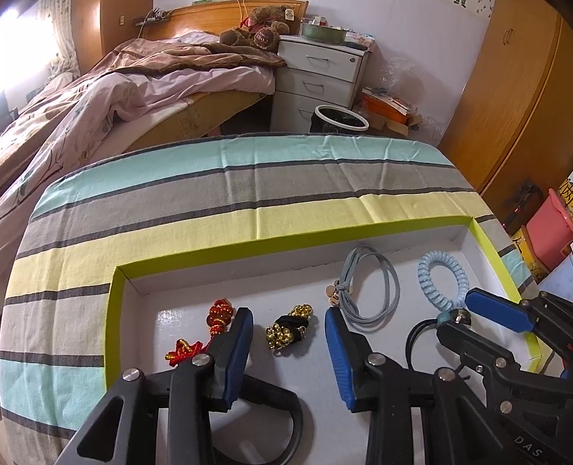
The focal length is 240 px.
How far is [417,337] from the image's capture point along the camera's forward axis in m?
0.130

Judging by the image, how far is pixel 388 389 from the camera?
0.058 m

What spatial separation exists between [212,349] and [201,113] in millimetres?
841

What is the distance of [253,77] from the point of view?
822 mm

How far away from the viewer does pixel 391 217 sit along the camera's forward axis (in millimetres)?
202

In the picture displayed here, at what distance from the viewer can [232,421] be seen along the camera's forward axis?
90mm

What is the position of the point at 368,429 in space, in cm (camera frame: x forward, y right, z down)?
(9.1, 4.4, 10.6)

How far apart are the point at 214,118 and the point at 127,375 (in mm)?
922

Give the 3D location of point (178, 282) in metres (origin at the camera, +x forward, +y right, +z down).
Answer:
(0.128, -0.063, 0.028)

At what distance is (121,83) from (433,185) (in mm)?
695

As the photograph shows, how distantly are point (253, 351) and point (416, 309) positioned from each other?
0.112 m

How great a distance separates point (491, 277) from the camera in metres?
0.151

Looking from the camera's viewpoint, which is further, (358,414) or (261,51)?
(261,51)

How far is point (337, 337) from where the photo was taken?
0.092m

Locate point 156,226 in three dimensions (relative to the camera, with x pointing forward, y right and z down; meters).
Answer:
(0.165, -0.100, -0.006)

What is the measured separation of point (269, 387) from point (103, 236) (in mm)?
169

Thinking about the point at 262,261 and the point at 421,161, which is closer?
the point at 262,261

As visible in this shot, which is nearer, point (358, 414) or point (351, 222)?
point (358, 414)

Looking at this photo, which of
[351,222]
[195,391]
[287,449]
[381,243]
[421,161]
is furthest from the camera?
[421,161]

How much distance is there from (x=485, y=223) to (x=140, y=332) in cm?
35.9

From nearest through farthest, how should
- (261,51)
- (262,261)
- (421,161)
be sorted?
(262,261) → (421,161) → (261,51)

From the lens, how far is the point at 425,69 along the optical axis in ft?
3.262

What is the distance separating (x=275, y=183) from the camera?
0.209 meters
